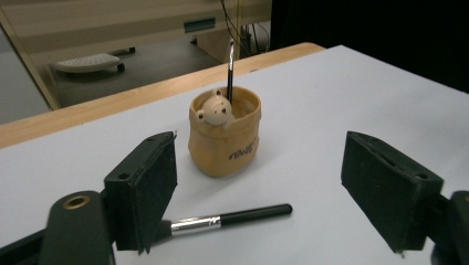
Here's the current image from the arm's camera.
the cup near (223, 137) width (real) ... 7 centimetres
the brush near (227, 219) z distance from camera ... 23 centimetres
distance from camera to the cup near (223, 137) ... 24 centimetres
